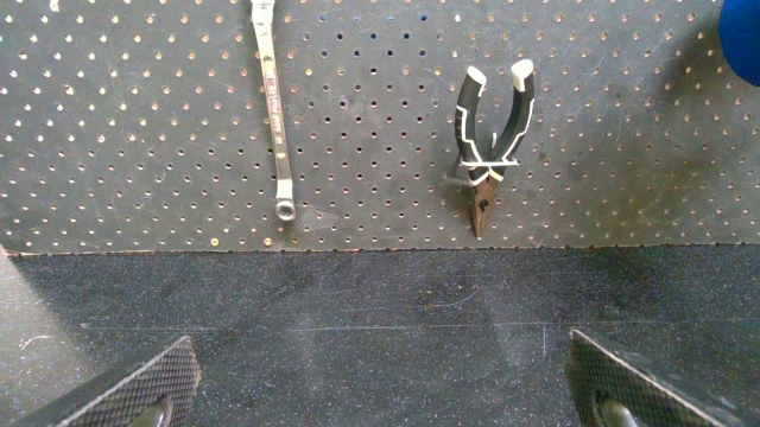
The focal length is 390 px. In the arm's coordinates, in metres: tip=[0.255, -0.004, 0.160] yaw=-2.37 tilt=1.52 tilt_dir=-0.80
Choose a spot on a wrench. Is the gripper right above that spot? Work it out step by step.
Wrench: pixel (272, 107)
Going straight down, the gripper lands: below the picture
Gap right in the picture ~ -0.097 m
Gap up in the picture ~ 0.241 m
Picture right, in the arm's axes = (cos(yaw), sin(yaw)) = (cos(-2.37), sin(-2.37)) = (-0.717, -0.697)
Picture up, in the arm's axes = (-sin(yaw), cos(yaw)) = (0.697, -0.717)
Move = gap right * picture right + gap up * picture up = -0.097 * (-0.717, -0.697) + 0.241 * (0.697, -0.717) = (0.238, -0.105) m
Target = tip + move = (0.255, -0.004) + (0.238, -0.105) = (0.493, -0.109) m
Length of the move = sqrt(0.238**2 + (-0.105)**2) = 0.260 m
Lined up (within 0.02 m)? 0.260 >= 0.02, so no
